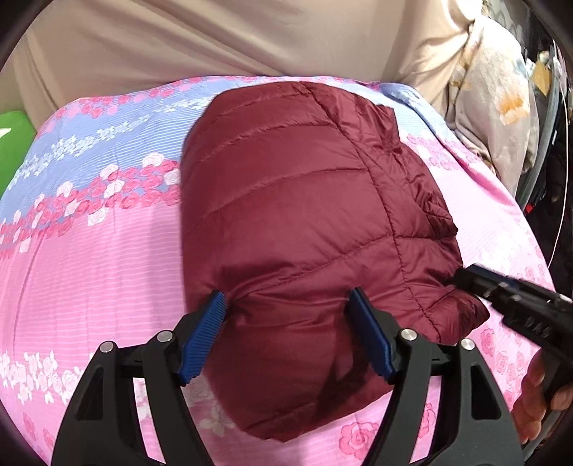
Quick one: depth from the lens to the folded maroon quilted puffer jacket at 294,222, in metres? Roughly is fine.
Approximately 0.11 metres.

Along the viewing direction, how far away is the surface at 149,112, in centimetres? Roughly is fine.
Approximately 34 centimetres.

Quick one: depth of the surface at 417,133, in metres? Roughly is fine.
Approximately 0.40 metres.

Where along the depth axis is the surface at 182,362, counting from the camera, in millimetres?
Approximately 59 millimetres.

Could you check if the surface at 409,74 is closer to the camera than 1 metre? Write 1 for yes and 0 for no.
1

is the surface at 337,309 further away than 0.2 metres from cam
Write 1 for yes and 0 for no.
0

